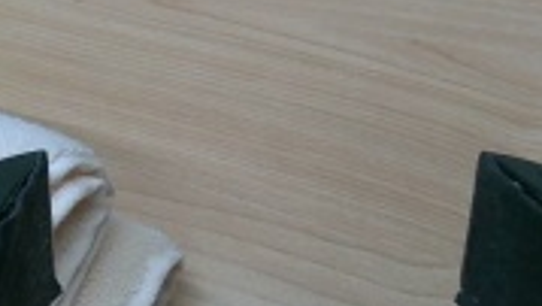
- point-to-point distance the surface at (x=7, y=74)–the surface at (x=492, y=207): 22.7 centimeters
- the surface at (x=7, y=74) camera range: 26.8 centimeters
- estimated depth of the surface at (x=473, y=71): 25.1 centimeters
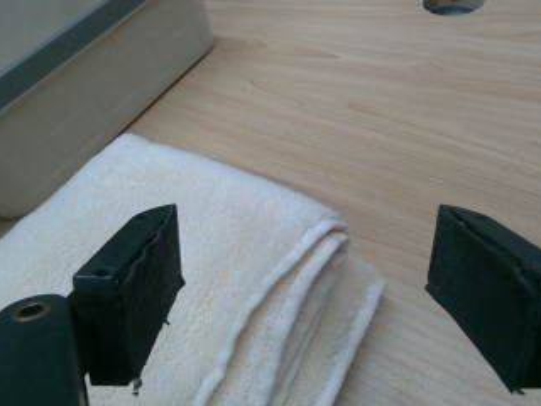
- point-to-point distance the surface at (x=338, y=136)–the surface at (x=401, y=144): 4.1 centimeters
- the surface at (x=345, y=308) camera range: 15.4 centimeters
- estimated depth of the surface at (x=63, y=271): 16.1 centimeters
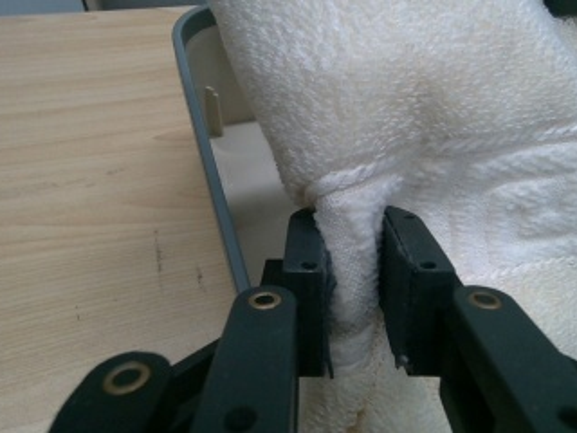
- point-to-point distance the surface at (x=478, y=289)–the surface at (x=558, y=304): 7.0 centimeters
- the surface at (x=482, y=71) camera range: 11.6 centimeters
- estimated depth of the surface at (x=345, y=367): 9.0 centimeters
